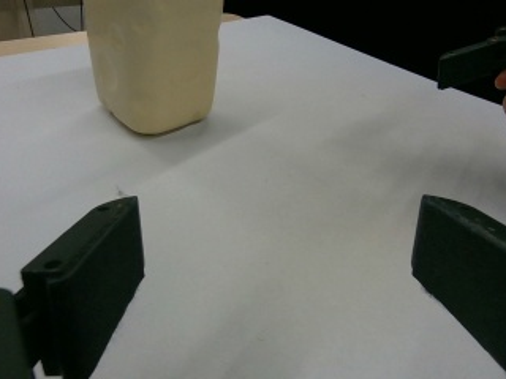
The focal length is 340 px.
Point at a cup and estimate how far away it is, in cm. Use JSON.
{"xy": [154, 60], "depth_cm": 23.8}
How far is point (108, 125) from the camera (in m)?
0.292
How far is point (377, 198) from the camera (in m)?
0.277
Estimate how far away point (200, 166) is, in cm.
27.1
